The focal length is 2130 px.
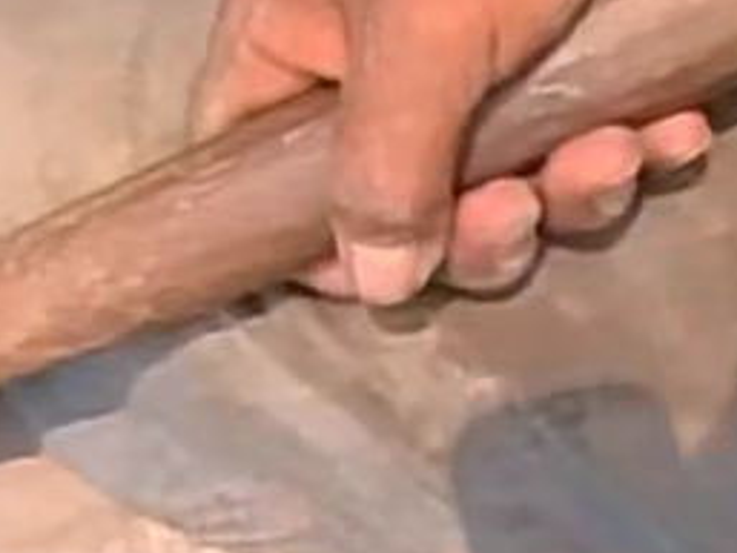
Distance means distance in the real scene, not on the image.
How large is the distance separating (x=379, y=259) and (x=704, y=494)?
0.09 metres

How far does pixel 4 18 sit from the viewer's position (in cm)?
48.3

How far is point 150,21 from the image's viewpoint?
18.93 inches

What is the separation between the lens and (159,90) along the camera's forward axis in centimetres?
46.9

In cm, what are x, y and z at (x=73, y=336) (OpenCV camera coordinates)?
(-6.1, 1.3, 44.1)

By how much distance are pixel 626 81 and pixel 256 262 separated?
0.270ft

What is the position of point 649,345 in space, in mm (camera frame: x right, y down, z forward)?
(58, 14, 448)

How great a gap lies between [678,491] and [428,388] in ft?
0.19

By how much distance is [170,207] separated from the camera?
1.421 ft

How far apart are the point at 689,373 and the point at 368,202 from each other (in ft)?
0.29

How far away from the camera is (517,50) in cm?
39.8

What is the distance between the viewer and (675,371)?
44.9cm

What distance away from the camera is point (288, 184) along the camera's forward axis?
42.6 centimetres

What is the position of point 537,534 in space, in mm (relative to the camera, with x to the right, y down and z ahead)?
(37, 56, 470)

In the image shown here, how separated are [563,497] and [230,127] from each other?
0.355ft

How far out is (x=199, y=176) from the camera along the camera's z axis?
43.3cm

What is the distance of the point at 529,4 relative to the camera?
396mm
